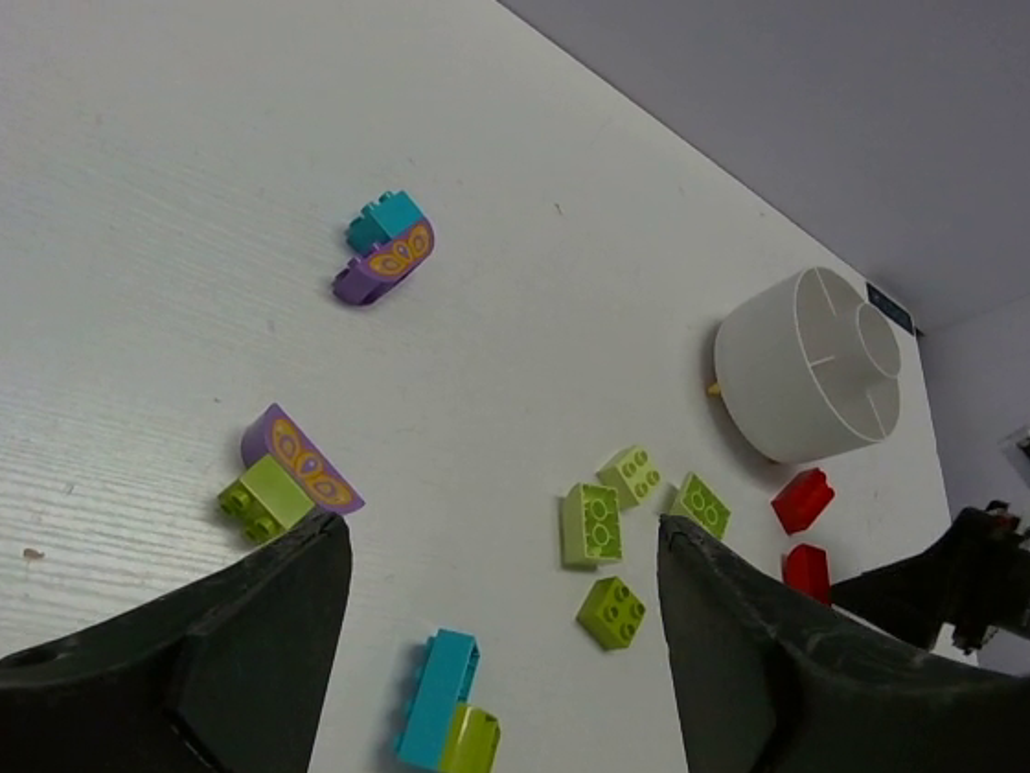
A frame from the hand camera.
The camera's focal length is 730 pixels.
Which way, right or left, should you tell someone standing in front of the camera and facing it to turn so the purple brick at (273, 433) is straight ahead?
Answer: right
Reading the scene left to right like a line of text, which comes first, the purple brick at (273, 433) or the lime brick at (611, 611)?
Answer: the purple brick
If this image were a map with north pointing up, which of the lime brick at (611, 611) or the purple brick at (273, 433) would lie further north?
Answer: the purple brick
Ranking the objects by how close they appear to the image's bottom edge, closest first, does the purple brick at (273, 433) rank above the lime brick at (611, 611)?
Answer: no
